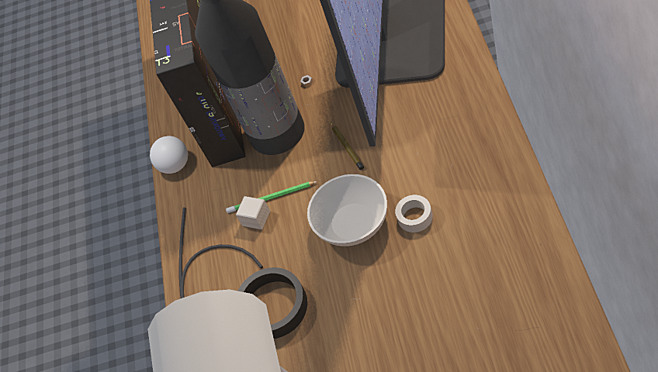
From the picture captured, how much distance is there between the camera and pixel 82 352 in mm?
2164

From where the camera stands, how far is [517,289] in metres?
1.112

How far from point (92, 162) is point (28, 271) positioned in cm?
36.0

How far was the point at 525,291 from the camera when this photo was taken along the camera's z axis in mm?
1108

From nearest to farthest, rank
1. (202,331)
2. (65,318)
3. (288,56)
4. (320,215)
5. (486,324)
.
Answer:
(202,331), (486,324), (320,215), (288,56), (65,318)

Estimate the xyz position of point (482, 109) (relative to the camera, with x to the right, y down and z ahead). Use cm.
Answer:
(22.2, -11.1, 128.4)

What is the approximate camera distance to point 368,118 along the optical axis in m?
1.150

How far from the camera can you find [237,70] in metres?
1.178

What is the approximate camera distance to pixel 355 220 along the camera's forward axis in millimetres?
1224

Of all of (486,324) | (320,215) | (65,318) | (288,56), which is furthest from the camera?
(65,318)

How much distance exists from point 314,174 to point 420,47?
10.48 inches

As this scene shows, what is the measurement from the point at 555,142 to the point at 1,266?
1.481 meters

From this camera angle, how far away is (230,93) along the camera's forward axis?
1.225 m

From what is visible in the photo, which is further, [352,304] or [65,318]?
[65,318]

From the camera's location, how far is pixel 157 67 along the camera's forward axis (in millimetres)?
1181

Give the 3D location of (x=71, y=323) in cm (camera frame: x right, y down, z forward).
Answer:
(-64.3, 34.4, 222.0)

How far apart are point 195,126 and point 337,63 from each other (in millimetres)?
262

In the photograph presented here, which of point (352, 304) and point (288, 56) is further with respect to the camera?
point (288, 56)

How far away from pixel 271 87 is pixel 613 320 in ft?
3.232

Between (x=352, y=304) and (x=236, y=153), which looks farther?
(x=236, y=153)

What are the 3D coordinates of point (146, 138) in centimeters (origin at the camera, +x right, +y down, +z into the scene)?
(-51.8, -13.5, 251.6)

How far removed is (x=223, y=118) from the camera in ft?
4.151

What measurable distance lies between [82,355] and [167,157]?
1.024 metres
